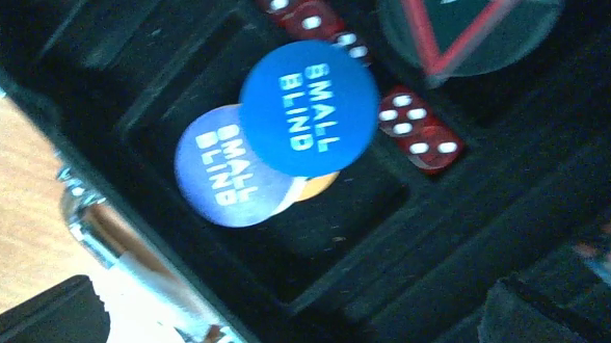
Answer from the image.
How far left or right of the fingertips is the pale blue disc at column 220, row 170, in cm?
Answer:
3 cm left
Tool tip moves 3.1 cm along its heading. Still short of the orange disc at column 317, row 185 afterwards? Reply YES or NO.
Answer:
YES
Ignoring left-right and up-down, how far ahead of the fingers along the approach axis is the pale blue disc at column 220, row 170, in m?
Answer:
0.07 m
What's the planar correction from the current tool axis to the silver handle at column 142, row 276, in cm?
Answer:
7 cm left and 6 cm down
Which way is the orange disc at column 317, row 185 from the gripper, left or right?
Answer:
right
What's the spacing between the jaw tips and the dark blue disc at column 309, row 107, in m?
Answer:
0.07 m
